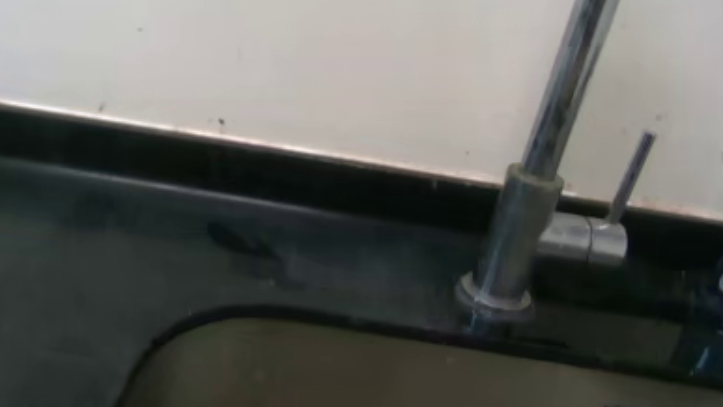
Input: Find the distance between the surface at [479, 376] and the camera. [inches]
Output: about 16 in
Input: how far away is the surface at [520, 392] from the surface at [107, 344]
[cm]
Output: about 26 cm
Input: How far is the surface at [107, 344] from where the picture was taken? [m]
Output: about 0.32 m
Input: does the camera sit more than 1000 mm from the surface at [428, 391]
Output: no
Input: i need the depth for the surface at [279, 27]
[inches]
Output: about 18 in
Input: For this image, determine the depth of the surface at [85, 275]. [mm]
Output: about 372 mm
